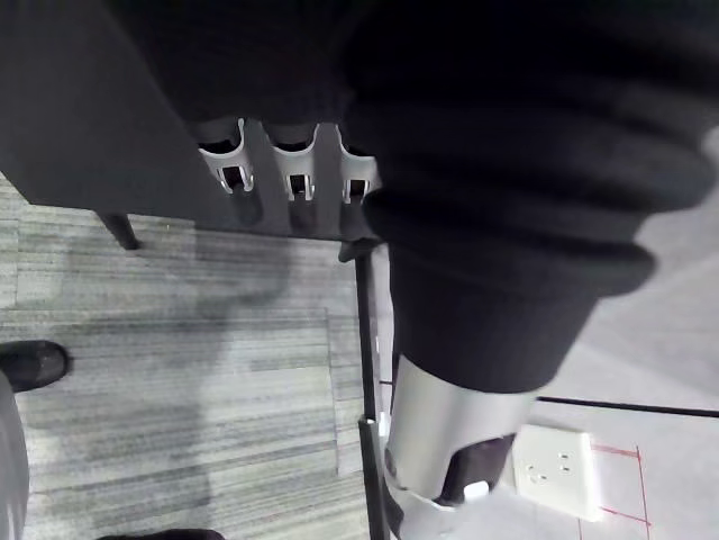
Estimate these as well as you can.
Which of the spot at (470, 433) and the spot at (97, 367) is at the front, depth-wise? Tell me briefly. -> The spot at (470, 433) is closer to the camera.
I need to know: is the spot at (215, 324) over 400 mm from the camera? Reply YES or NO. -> YES
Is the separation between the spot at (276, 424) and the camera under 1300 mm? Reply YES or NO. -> YES
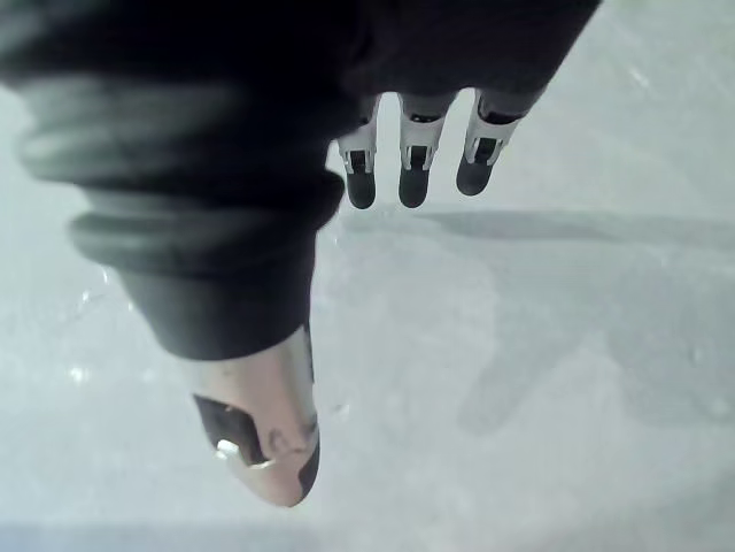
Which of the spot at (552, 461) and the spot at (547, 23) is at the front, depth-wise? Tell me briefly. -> The spot at (547, 23) is closer to the camera.
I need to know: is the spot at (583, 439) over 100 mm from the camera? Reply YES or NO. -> YES
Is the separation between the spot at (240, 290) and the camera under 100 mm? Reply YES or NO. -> YES
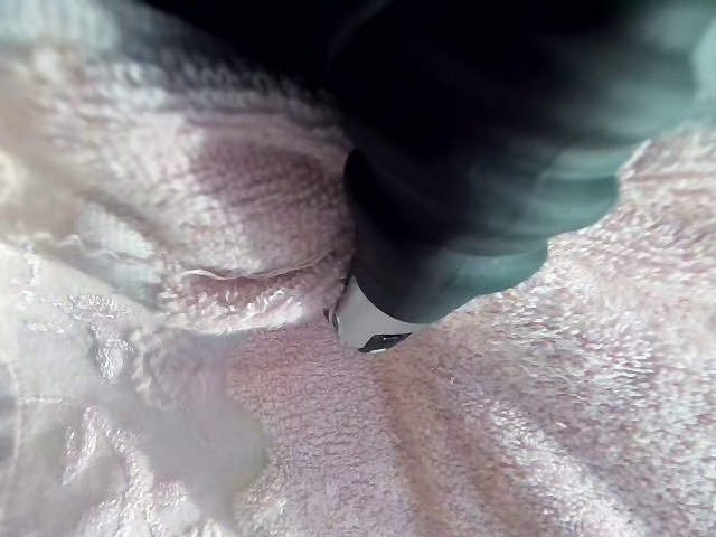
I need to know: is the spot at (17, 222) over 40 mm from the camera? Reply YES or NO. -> YES
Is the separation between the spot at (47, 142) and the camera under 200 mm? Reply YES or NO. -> YES
